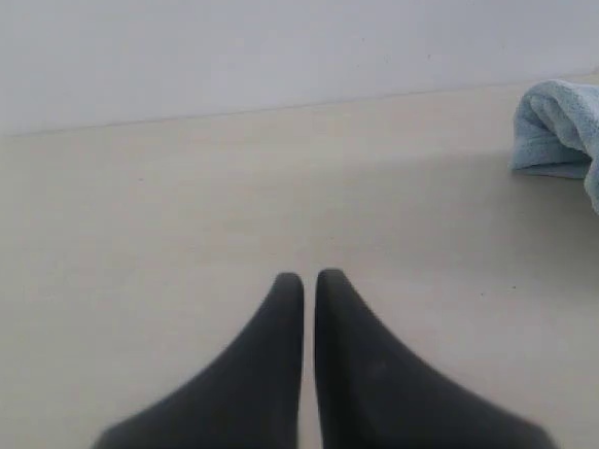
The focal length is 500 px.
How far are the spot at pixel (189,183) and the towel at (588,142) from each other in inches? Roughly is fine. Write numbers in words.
Fifteen inches.
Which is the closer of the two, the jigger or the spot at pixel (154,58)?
Jigger not visible.
